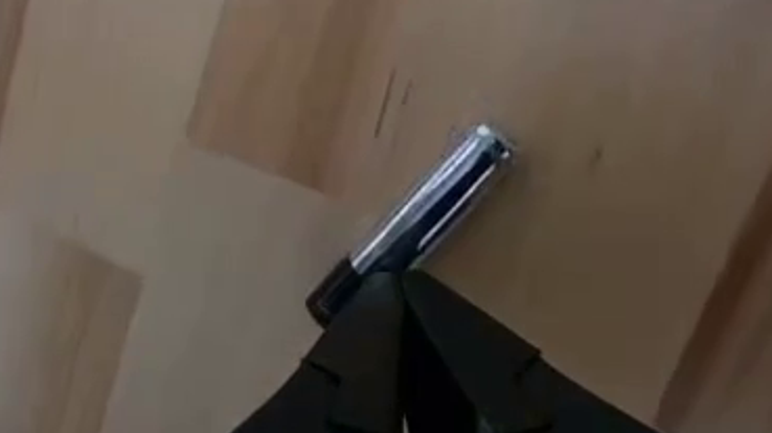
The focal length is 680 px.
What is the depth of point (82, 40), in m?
0.133
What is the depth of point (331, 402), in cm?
6.4
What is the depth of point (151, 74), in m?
0.129
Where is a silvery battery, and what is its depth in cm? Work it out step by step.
Position in the image: (434, 201)
Edge pixels: (320, 324), (503, 135)
Span in pixels = sqrt((503 - 320)^2 + (324 - 135)^2) = 263 px
Real span ≈ 4.6 cm
Distance = focal length * real span / span in pixels = 680 * 4.6 / 263 = 11.9 cm
